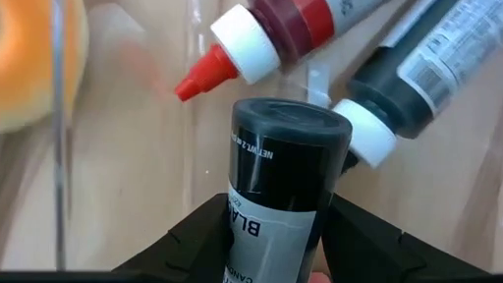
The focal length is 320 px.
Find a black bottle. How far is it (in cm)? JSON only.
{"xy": [285, 155], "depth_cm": 6.9}
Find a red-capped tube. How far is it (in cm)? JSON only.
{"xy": [304, 8], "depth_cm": 10.1}
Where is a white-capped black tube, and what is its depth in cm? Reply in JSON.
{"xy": [441, 48], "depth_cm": 10.3}
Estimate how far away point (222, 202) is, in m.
0.095
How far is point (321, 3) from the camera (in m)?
0.102
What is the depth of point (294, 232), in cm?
7.7
